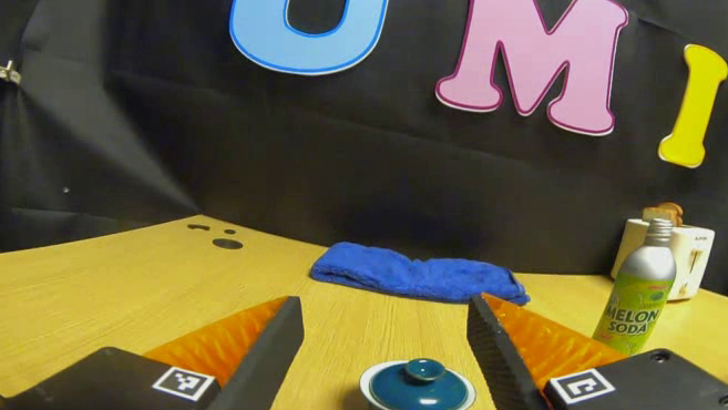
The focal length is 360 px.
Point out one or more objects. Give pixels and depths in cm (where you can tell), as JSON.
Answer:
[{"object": "teacup", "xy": [418, 397], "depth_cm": 20.1}, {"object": "blue towel", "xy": [418, 277], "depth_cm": 57.7}, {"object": "table", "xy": [47, 288]}]

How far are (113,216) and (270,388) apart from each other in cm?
80.5

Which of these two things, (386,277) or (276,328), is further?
(386,277)

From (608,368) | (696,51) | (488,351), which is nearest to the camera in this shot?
(608,368)

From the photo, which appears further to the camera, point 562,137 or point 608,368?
point 562,137

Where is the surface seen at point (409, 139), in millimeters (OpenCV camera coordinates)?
(83, -136, 645)

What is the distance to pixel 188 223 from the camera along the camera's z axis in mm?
714

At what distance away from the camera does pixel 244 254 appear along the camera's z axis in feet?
1.995

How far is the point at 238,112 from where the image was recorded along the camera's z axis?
668 millimetres

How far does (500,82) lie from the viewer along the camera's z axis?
59.6 centimetres

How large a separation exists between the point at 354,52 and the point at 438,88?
17.4 cm

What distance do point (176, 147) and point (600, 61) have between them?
91.9 cm

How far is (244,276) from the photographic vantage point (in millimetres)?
508

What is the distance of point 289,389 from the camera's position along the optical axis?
26.0 cm

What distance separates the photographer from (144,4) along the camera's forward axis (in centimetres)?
58.1

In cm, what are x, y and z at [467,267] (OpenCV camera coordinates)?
(18.6, 13.7, 63.9)

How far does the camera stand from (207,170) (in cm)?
71.6

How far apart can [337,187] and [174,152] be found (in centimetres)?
37.3
